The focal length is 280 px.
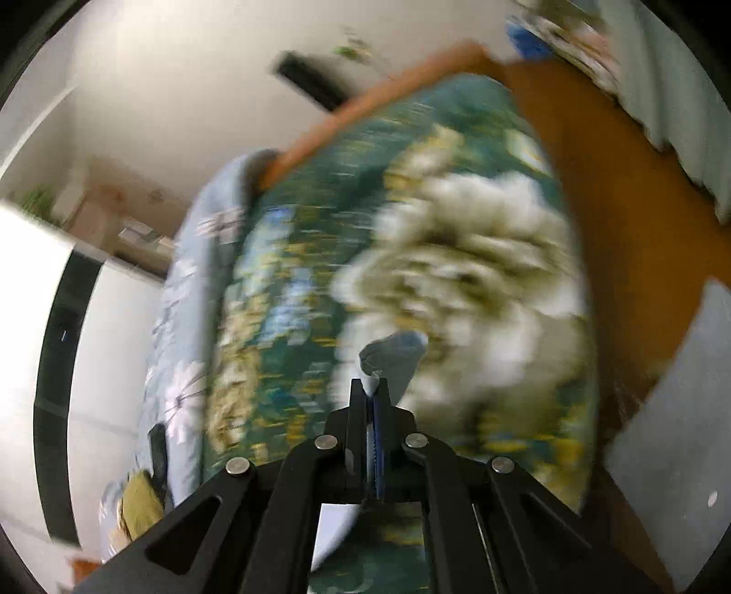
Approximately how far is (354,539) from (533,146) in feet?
1.363

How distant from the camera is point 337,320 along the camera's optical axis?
0.295m

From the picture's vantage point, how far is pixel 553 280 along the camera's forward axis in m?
0.170

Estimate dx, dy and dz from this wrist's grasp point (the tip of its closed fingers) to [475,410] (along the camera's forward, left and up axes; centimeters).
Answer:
(4.9, -7.8, -3.3)

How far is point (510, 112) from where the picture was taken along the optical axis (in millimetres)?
229

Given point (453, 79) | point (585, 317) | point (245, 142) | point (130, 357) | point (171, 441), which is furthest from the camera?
point (245, 142)

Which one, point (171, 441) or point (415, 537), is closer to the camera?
point (415, 537)

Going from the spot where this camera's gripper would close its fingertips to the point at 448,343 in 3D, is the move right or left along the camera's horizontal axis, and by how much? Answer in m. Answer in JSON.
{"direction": "right", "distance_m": 0.063}

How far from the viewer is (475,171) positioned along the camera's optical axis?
23.3cm

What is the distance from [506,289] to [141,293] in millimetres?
1933

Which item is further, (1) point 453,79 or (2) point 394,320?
(1) point 453,79

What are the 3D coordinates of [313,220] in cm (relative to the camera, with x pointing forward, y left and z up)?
(40.1, 7.7, 13.9)

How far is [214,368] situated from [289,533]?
1.817 ft

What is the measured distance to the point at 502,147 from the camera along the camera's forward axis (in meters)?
0.220

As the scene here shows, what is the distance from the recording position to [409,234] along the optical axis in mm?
265

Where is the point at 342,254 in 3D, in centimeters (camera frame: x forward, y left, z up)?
(32.5, 2.5, 6.9)

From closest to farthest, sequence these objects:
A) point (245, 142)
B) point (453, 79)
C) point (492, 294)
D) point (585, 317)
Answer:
point (585, 317)
point (492, 294)
point (453, 79)
point (245, 142)

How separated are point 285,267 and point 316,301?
0.119 meters

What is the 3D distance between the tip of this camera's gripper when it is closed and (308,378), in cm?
18.4

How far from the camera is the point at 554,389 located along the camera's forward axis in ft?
0.490

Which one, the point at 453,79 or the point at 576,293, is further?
the point at 453,79

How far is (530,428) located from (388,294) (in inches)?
6.66

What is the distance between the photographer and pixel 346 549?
19.2cm

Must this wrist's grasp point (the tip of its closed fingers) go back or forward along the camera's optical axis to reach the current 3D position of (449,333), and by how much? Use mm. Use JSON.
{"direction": "forward", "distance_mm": 78}

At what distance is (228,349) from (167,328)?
0.554m

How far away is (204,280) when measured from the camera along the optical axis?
21.54 inches

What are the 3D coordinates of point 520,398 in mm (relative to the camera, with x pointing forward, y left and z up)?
(162, -106, -58)
